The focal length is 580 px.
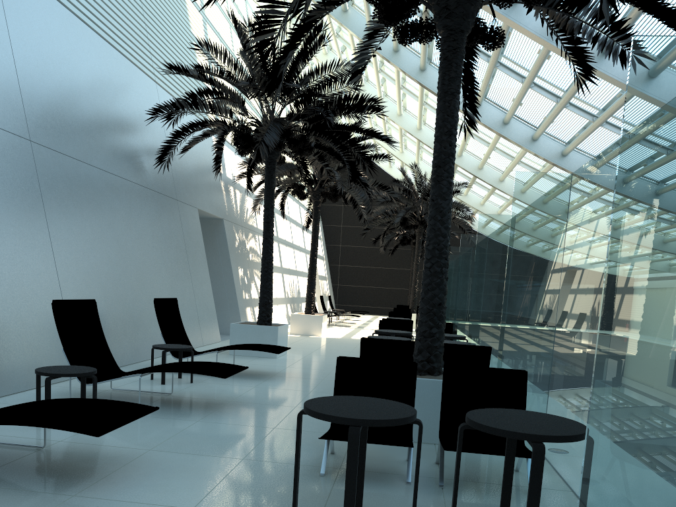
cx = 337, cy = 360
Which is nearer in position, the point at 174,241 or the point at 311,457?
the point at 311,457

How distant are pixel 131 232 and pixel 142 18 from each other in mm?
5389

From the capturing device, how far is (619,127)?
13.6m

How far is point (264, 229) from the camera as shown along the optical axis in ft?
39.3

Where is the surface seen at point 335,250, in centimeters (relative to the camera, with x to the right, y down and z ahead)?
(-19, -694, 3631)

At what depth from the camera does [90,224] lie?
9.02m

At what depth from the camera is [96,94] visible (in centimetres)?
981

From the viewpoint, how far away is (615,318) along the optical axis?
105 inches

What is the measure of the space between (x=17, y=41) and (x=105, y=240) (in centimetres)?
291

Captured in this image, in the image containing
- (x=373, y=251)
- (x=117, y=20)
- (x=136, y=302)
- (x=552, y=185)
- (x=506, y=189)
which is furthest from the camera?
(x=373, y=251)

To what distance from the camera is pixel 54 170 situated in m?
8.28

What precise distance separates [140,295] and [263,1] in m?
6.51

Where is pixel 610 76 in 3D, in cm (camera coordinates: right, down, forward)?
(506, -525, 1066)

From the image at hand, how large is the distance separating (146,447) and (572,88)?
12166 mm

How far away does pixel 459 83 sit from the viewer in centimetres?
583

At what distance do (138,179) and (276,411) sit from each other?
6614 mm

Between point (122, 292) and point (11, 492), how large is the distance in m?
6.43

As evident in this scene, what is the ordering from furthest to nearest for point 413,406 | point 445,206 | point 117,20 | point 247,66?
1. point 247,66
2. point 117,20
3. point 445,206
4. point 413,406

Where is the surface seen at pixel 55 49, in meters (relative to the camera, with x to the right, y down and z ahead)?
(-4.30, -4.73, 8.77)

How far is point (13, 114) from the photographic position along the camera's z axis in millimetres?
7545

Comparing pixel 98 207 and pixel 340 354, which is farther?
pixel 340 354

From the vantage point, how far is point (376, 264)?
118 feet

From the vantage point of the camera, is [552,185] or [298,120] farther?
[298,120]
